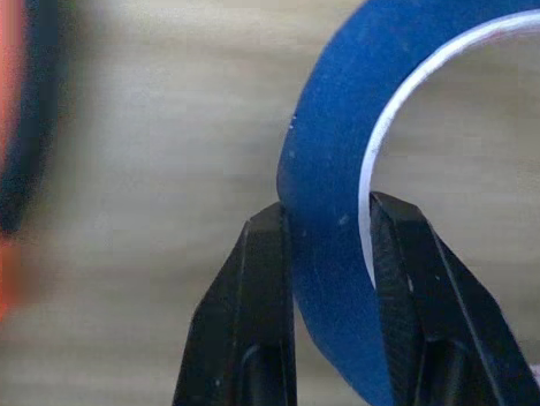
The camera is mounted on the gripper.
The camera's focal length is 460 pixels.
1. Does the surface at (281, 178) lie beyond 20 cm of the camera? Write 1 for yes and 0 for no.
0
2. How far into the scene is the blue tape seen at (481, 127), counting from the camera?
Approx. 11.0 cm.
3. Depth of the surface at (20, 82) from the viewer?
Approx. 10.2 cm.
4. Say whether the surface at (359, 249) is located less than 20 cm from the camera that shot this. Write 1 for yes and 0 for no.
1
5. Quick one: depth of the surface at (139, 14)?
Approx. 11.2 cm.
